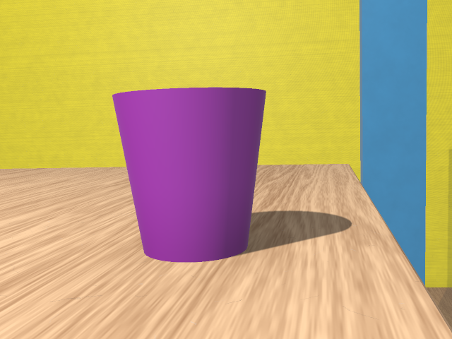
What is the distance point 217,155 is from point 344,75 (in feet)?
8.54

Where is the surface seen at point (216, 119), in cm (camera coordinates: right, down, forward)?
(-0.5, -2.4, 22.6)

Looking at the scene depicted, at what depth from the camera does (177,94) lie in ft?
0.72

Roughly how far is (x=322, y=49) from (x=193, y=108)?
2.61 meters

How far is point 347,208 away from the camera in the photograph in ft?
1.24

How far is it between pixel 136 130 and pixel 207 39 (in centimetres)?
261.6

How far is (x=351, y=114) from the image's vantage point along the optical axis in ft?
8.85

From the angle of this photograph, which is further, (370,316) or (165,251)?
(165,251)

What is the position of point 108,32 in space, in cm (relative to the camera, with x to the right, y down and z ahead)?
(-71.2, -83.1, 279.0)

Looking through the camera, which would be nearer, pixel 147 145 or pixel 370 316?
pixel 370 316

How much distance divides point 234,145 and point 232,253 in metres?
0.06

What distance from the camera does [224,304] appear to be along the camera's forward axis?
7.15 inches

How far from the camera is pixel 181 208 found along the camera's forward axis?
23.4cm

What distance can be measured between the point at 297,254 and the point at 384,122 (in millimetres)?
1035

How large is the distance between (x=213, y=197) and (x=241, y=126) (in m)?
0.04

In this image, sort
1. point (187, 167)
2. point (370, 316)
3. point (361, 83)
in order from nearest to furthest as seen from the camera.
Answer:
point (370, 316)
point (187, 167)
point (361, 83)

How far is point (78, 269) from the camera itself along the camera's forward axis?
9.23 inches

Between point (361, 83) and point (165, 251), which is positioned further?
point (361, 83)

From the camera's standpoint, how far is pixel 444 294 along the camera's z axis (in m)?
2.64

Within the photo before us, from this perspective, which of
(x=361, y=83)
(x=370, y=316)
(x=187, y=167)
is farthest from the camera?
(x=361, y=83)

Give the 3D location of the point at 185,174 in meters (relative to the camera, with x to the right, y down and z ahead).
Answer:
(-0.020, 0.003, 0.229)

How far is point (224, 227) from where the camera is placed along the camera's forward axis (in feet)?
0.79

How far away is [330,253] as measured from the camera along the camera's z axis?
0.813 feet
